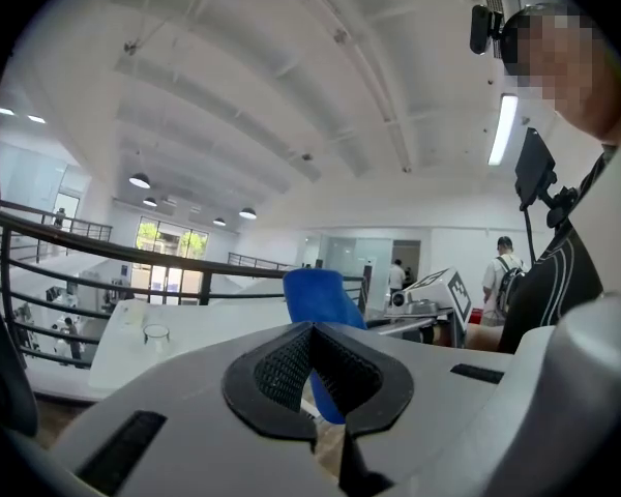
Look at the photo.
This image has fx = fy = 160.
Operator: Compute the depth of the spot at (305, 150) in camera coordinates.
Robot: 361.0 centimetres
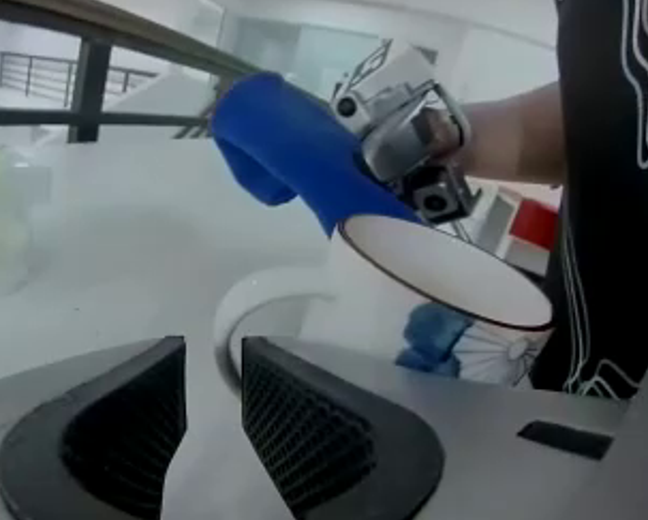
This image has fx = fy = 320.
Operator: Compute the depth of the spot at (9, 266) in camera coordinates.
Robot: 12.1 centimetres
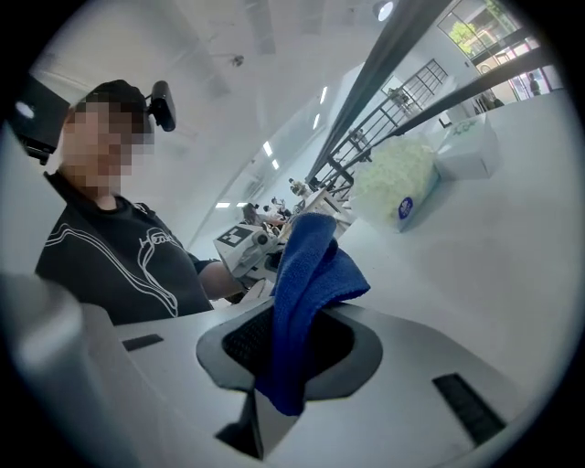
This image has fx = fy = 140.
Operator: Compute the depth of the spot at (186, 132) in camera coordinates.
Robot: 214.6 centimetres
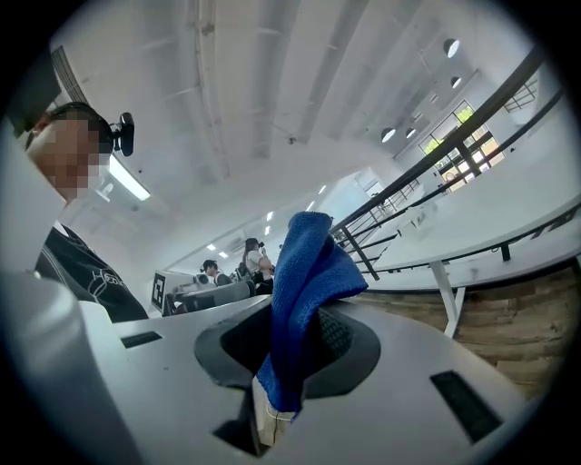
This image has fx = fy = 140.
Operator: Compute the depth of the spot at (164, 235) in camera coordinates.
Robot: 268.4 centimetres
